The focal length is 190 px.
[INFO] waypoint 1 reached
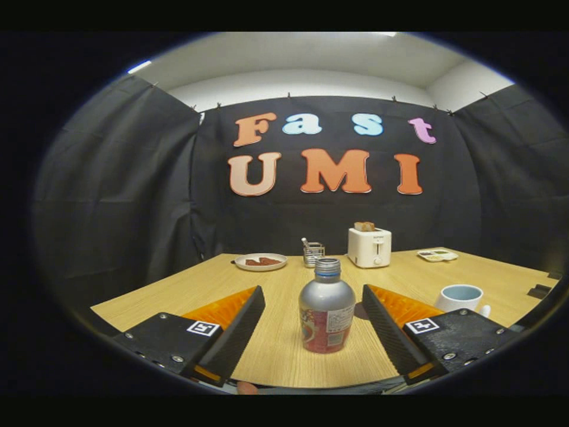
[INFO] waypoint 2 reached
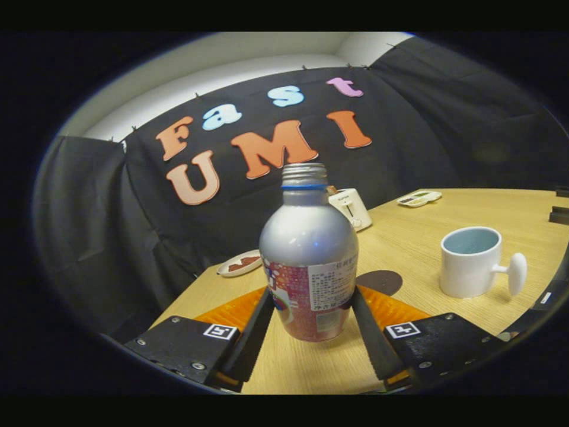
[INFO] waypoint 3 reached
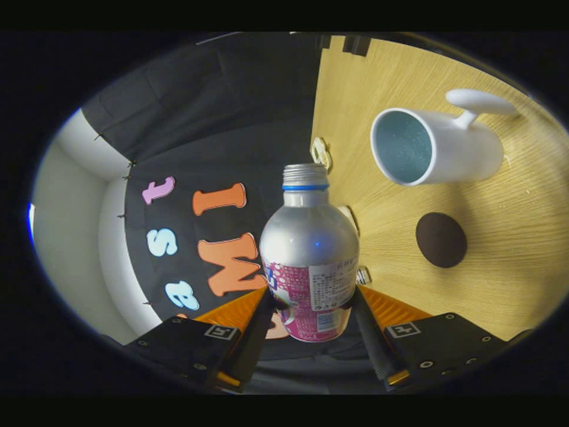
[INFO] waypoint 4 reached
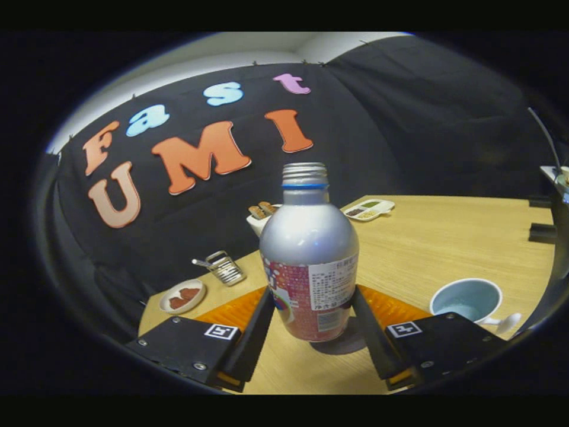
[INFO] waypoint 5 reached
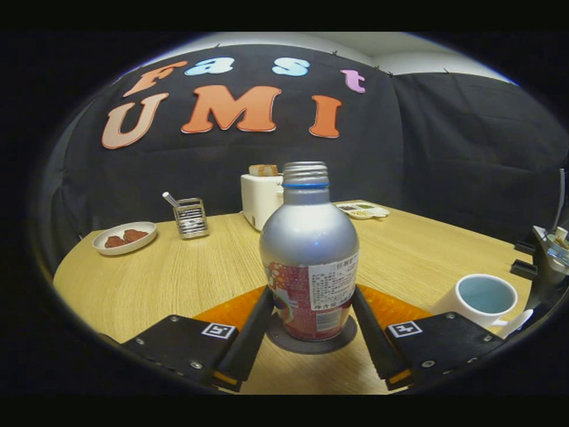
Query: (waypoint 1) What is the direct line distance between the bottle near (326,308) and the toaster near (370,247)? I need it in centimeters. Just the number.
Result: 43.2
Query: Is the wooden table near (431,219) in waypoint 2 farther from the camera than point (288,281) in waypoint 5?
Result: yes
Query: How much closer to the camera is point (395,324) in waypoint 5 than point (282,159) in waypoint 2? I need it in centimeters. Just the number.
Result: 67.2
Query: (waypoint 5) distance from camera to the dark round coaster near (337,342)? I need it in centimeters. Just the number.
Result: 12.3
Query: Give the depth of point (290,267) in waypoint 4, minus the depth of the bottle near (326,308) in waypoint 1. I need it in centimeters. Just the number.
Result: -8.5
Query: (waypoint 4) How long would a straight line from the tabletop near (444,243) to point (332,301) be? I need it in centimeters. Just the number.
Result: 28.5
